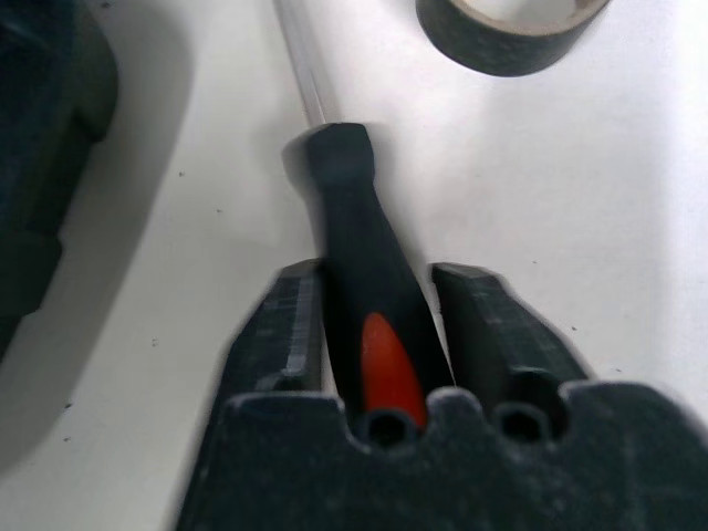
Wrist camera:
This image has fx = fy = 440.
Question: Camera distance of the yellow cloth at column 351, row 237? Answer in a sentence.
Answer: I don't see any yellow cloth in this image.

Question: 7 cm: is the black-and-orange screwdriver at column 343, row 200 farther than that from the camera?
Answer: Yes

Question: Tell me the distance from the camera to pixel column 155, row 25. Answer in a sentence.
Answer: It's roughly 12 cm from the lens.

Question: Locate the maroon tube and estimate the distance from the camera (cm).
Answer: No maroon tube in view, so I can't say.

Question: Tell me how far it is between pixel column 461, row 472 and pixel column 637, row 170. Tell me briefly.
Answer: approx 10 cm

